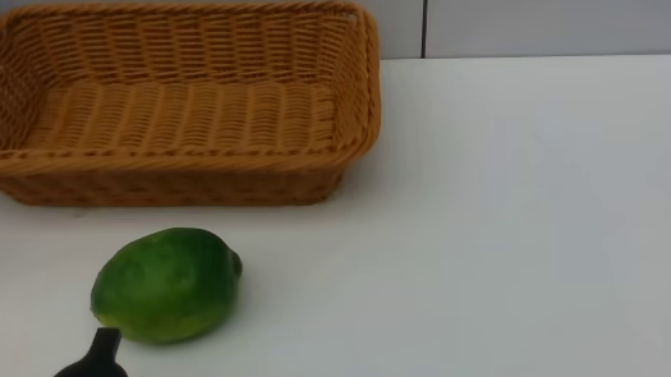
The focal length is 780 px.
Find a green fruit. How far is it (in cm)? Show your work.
Position in the image: (169, 286)
Endpoints: (93, 285), (237, 285)
Apparent size = 237 − 93 = 144 px
True size ≈ 8.1 cm
Depth = focal length × true size ÷ apparent size = 780 × 8.1 ÷ 144 = 43.9 cm
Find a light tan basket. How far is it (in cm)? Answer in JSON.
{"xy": [86, 105], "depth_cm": 64.5}
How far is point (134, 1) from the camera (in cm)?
63.0
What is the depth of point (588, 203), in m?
0.561
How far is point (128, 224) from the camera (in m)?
0.542
